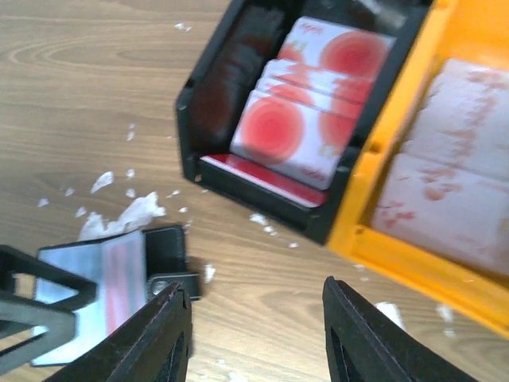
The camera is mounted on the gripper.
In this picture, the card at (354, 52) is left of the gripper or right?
Right.
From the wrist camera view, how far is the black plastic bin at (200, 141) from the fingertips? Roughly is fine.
15 cm.
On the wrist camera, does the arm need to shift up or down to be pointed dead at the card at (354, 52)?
Up.
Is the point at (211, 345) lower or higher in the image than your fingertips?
Lower.
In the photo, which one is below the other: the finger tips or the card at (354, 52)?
The finger tips.
